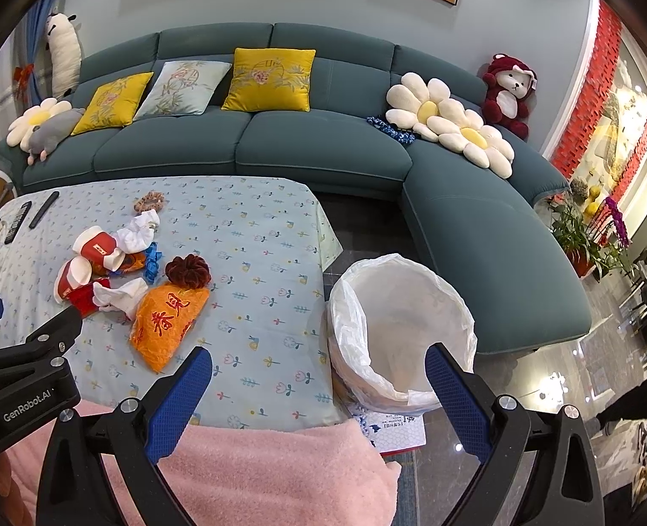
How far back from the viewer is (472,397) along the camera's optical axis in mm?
70

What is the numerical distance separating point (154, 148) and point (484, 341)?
1.285 meters

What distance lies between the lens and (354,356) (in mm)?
312

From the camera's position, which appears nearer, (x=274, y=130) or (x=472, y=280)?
(x=472, y=280)

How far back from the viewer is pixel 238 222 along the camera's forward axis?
495 mm

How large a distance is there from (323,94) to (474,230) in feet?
3.401

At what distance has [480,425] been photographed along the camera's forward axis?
6.1 cm

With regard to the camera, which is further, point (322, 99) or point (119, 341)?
point (322, 99)

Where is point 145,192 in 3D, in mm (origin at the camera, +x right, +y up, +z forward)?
(-431, 178, 524)

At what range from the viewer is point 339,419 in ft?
0.974

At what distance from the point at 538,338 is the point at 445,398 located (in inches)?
29.99

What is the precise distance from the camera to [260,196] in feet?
1.847

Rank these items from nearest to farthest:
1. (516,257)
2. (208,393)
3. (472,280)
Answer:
(208,393), (472,280), (516,257)

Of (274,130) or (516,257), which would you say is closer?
(516,257)

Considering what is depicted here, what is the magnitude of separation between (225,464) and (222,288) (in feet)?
0.856

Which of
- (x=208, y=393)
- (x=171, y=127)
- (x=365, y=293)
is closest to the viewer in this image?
(x=208, y=393)

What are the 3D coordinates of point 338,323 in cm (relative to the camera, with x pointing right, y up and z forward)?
(2.0, -7.9, 33.8)

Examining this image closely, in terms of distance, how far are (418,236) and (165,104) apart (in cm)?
127.5

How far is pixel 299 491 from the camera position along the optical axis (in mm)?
165

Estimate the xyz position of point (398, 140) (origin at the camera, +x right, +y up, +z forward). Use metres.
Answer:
(0.344, 0.562, 1.085)

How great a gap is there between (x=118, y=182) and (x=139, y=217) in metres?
0.271

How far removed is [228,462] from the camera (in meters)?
0.193

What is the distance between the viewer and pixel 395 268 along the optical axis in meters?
0.456
